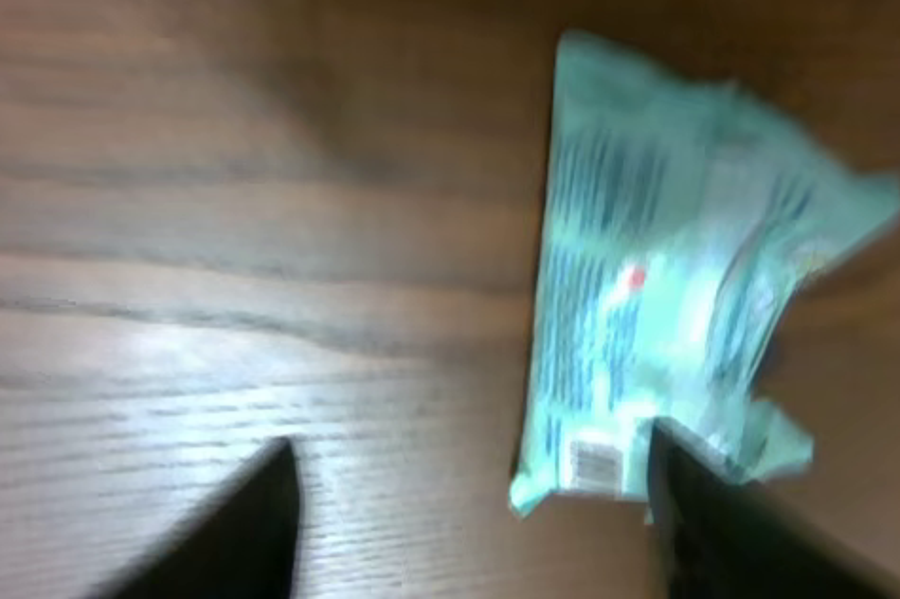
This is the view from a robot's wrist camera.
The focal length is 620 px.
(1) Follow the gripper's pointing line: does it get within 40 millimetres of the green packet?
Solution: no
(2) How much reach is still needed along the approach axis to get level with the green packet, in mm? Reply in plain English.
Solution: That'd be 81 millimetres.
